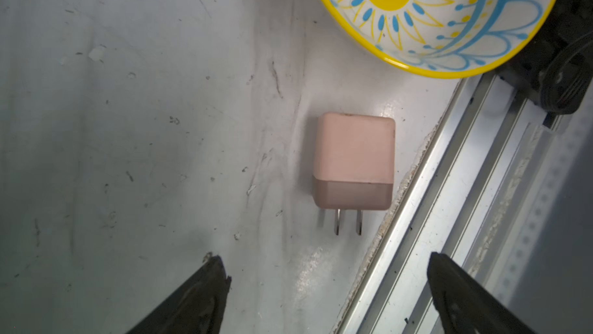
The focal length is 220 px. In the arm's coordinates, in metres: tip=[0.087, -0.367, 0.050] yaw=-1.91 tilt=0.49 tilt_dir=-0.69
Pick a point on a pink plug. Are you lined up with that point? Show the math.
Pink plug: at (354, 159)
Where the gripper would land: (310, 228)
Offset right in the image: about 0.017 m
Offset up in the image: about 0.041 m
Image right, in the arm's axes = (cos(yaw), sin(yaw)) = (cos(-1.91), sin(-1.91)) = (-0.333, -0.943)
Image up, in the arm's axes = (-sin(yaw), cos(yaw)) = (0.943, -0.333)
Move = offset right * image right + offset up * image up = 0.017 * (-0.333, -0.943) + 0.041 * (0.943, -0.333) = (0.033, -0.030) m
New position = tip + move = (0.087, -0.367) + (0.033, -0.030) = (0.120, -0.397) m
Distance to move = sqrt(0.033^2 + (-0.030)^2) = 0.045 m
Lined up (within 0.02 m)? 0.045 >= 0.02, so no
